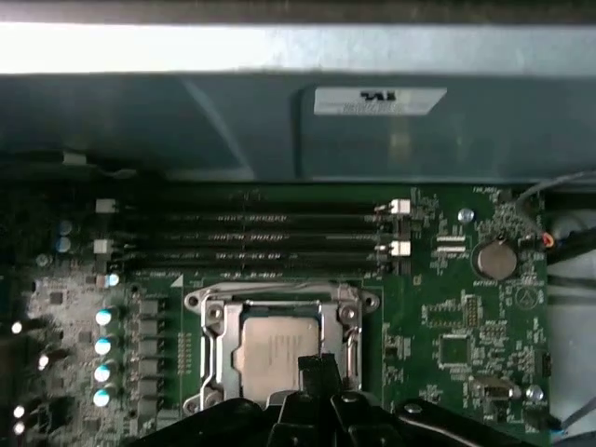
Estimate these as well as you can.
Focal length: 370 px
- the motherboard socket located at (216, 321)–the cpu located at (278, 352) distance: 36 millimetres.
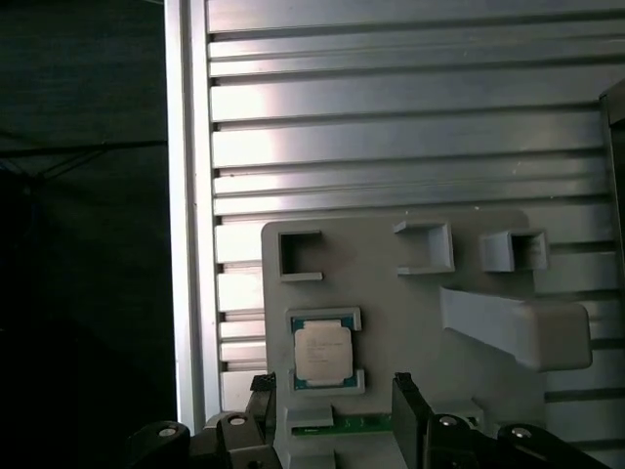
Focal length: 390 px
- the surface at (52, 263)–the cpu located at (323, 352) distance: 1187 millimetres.
